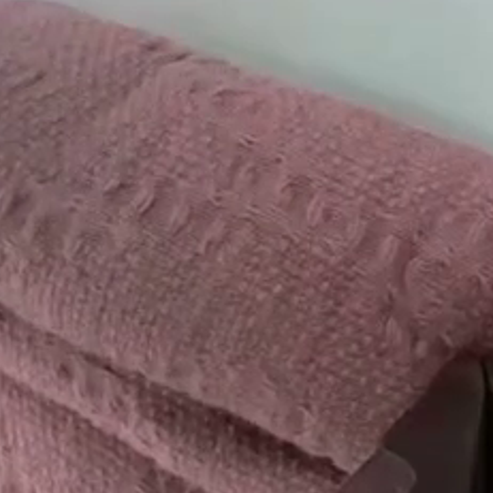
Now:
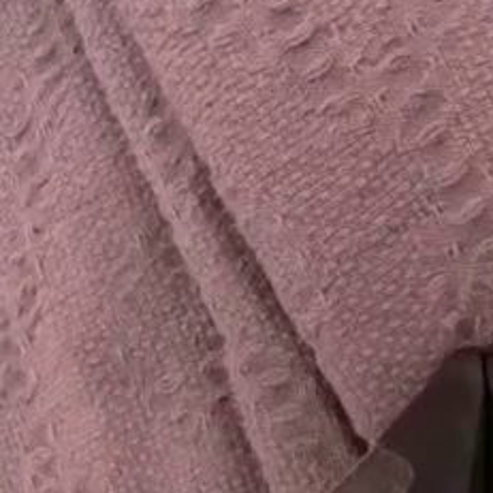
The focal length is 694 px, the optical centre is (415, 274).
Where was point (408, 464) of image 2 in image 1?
on the gripper
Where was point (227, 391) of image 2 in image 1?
out of view
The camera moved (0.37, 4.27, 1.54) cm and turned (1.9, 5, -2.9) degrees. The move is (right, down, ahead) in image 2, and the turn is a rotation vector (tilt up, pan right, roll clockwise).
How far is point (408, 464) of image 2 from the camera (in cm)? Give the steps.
Match in image 1: it moves with the camera, so can't triangulate
Depth by eye ≈ 7.1 cm
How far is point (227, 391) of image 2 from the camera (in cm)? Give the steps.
Match in image 1: out of view, so can't triangulate
Depth by eye ≈ 12.8 cm
